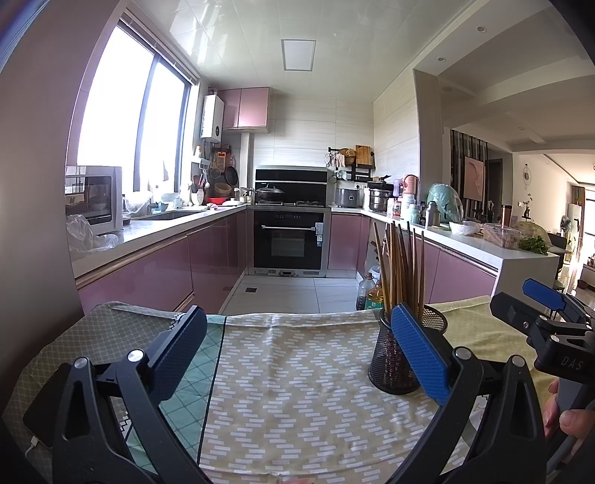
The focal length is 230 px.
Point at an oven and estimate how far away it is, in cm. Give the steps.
Position in the image: (290, 241)
Edges: (252, 239), (329, 242)
Size in pixels = √((329 − 252)² + (242 − 239)²) = 77 px
Real size ≈ 81.6 cm
Depth = focal length × real size / size in pixels = 230 × 81.6 / 77 = 243.7 cm
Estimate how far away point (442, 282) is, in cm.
92.1
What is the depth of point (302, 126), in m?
2.685
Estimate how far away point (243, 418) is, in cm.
18.7
